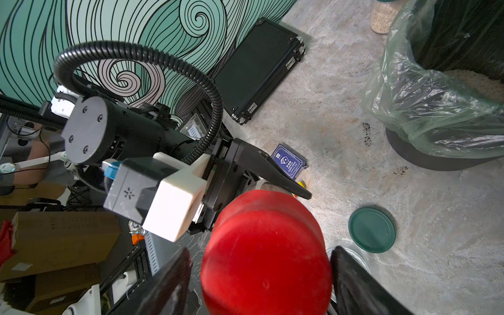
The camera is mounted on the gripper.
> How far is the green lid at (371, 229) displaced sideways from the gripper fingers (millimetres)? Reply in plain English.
Measured sideways from the fingers, the position of the green lid at (371, 229) is 232 millimetres to the right.
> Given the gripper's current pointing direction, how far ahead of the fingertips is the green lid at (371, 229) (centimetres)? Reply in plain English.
The approach-axis offset between the TCP and the green lid at (371, 229) is 19.9 centimetres.
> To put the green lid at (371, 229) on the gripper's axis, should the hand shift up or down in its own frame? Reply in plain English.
To aim directly at the green lid at (371, 229), the end effector must shift, in its own frame, down.
